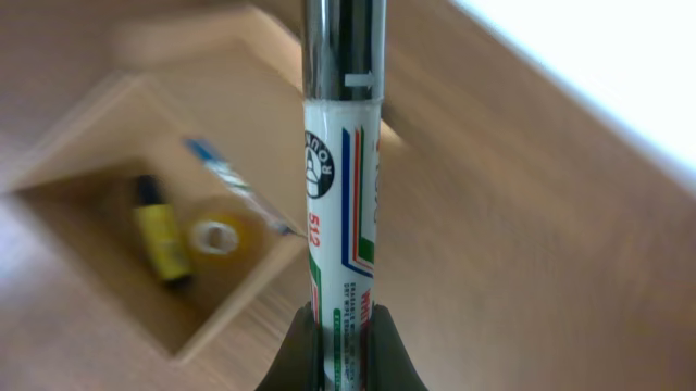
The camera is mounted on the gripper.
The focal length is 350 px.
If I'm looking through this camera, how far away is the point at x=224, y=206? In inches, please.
15 in
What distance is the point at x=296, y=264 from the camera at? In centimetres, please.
37 cm
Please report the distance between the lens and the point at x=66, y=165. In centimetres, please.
29 cm
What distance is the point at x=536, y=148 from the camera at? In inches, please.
16 in
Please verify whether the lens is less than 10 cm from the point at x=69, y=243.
No
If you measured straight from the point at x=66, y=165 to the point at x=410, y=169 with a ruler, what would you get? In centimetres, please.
32 cm
